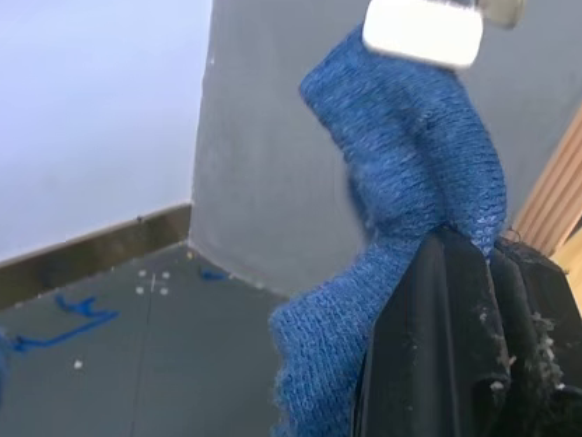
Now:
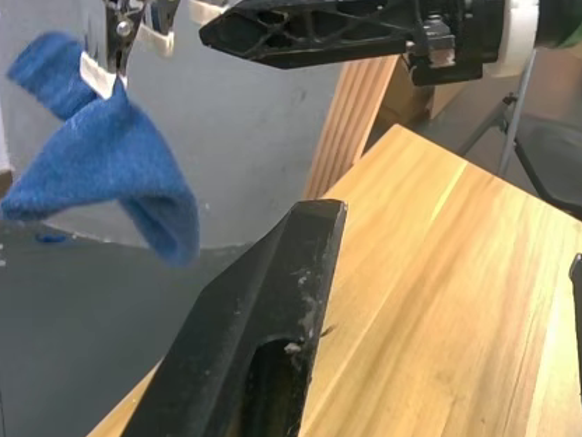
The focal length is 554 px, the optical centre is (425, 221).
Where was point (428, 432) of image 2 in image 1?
out of view
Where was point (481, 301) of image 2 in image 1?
out of view
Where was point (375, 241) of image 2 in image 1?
hidden
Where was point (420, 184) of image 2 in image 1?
out of view
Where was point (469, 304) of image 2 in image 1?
out of view
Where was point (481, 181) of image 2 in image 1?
out of view
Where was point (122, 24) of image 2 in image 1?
moved
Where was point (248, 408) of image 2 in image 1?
on the gripper
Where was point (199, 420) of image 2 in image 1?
on the gripper
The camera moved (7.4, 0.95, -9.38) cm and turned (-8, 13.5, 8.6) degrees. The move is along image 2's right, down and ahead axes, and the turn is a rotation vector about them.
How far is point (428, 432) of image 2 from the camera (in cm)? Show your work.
Same point in image 1: out of view, so can't triangulate
Depth by eye: about 39.5 cm
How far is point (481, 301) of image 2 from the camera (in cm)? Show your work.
Same point in image 1: out of view, so can't triangulate
Depth by eye: about 50.6 cm
